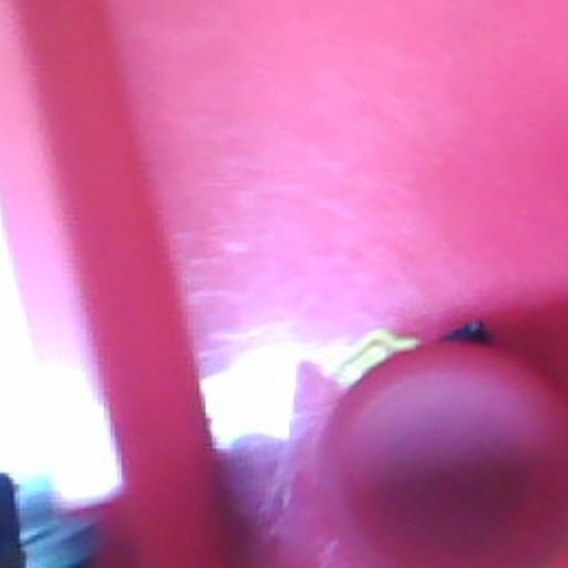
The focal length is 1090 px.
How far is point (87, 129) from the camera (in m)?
0.217
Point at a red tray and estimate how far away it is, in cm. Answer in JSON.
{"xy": [558, 36], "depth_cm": 22.8}
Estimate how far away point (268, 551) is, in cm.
23.1
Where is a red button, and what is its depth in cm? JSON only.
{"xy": [454, 474], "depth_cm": 15.5}
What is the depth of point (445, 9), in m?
0.229
